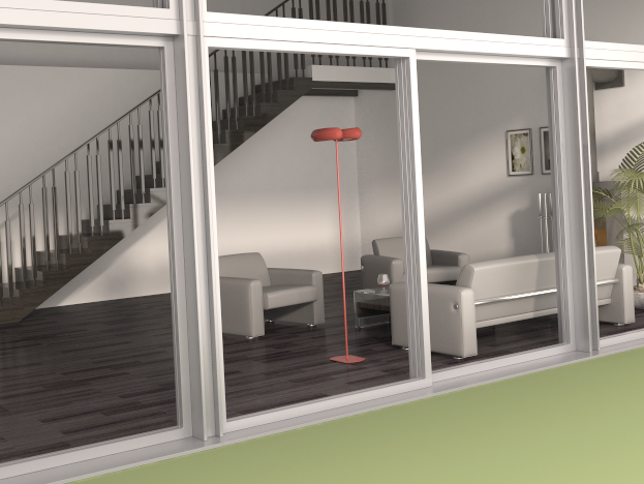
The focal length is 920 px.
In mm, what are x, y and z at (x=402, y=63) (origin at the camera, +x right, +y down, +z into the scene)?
(528, -1168, 5949)

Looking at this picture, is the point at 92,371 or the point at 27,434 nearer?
the point at 27,434

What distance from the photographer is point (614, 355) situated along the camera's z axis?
22.6ft

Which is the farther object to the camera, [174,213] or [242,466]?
[174,213]

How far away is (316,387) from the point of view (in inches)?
247

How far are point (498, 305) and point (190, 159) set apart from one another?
10.7 ft

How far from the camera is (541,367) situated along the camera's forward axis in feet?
21.2

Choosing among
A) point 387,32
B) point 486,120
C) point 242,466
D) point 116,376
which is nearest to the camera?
point 242,466

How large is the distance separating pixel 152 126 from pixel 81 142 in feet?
3.70

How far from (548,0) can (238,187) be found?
6.84 m

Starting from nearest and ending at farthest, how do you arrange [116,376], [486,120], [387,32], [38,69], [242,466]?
[242,466]
[387,32]
[116,376]
[38,69]
[486,120]

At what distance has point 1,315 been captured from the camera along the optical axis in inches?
397

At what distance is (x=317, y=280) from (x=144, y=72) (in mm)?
4777

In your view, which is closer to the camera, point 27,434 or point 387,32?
point 27,434

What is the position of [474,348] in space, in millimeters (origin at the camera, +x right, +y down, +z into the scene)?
(1144, 788, 6949)

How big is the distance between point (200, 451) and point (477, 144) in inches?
319

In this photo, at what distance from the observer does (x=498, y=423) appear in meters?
5.17

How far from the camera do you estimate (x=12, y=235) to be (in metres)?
11.1

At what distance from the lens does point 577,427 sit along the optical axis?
5.02 meters

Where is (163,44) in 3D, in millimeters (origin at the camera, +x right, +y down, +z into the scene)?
(-864, -1076, 4932)

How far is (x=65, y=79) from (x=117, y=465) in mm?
7814

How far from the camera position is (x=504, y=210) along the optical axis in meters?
11.8

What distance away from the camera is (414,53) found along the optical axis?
5.90 meters
